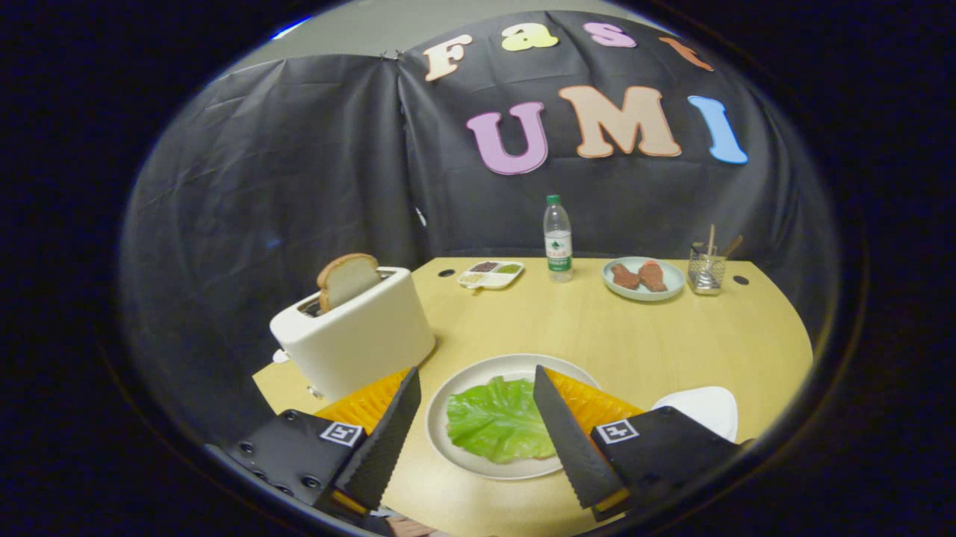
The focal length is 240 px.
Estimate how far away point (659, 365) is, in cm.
27.0
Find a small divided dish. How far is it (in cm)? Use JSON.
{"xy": [489, 274], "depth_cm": 67.8}
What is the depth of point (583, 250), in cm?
86.6
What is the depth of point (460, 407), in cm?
25.1
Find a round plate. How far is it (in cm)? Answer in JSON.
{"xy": [512, 366], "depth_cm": 32.7}
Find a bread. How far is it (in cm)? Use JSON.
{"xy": [346, 278], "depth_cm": 25.3}
